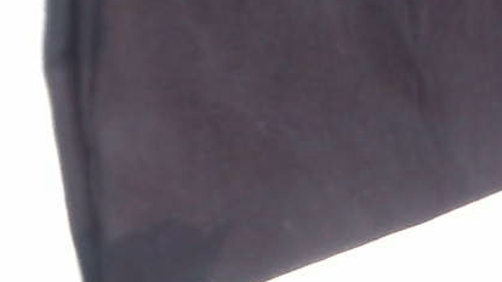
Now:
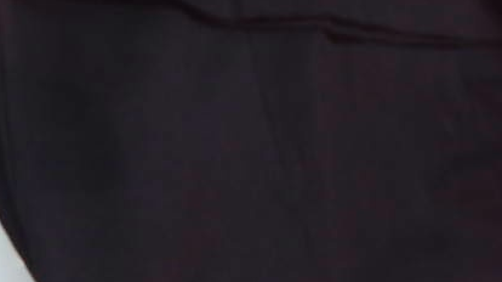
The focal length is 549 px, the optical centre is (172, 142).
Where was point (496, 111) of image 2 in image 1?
out of view
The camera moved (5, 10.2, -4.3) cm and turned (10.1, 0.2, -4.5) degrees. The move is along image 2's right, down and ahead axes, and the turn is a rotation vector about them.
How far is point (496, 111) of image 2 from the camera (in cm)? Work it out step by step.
Match in image 1: out of view, so can't triangulate
Depth ≈ 27.7 cm
